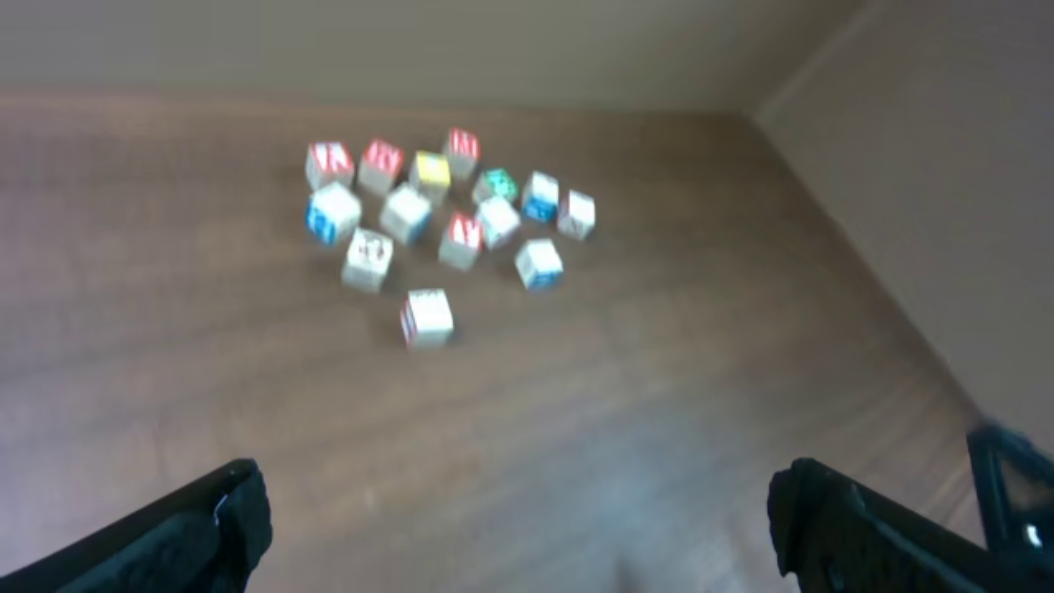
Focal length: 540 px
Is the blue-edged cube located at x=335, y=206 too wide for the fingers, given they open to 10 cm? Write 1 for yes and 0 for no. Answer: 0
Would you say the red-faced cube located at x=331, y=165 is wider than 6.4 cm? Write 1 for yes and 0 for no. Answer: 0
To get the red-faced cube located at x=331, y=165 to the horizontal middle of the wrist-camera image, which way does it need to be moved sideways? Answer: right
Right or left: which way would the blue-edged cube located at x=335, y=206 need to move to be horizontally centred in the frame? Answer: right
